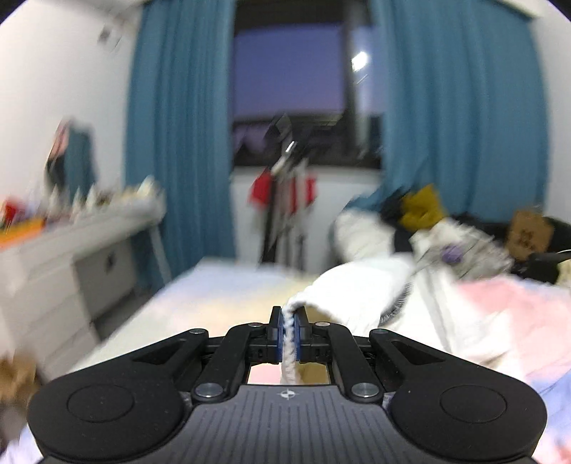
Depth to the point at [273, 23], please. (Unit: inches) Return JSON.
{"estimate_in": 57.4}
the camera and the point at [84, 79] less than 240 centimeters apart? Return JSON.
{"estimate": true}
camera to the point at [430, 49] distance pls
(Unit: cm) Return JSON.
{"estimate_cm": 113.7}
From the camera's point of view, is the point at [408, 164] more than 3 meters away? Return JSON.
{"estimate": false}
